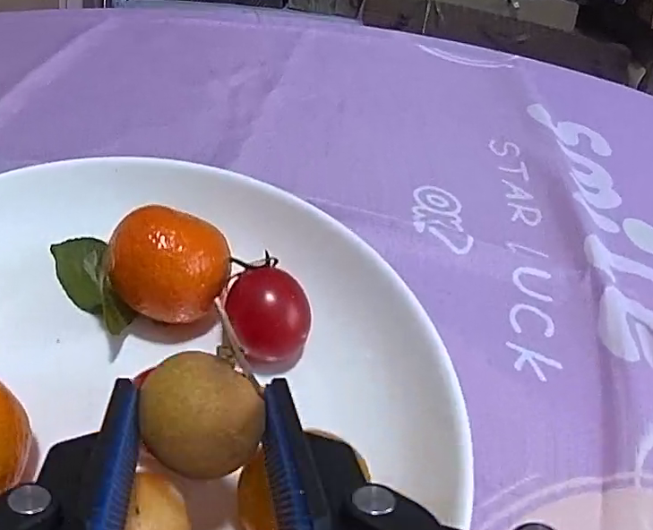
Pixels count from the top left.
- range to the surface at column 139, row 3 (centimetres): 112.5
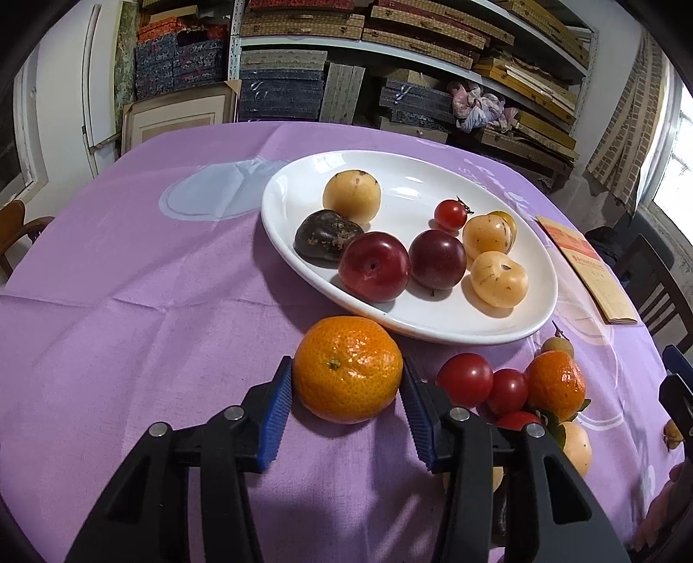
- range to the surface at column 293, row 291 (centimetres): 16.9
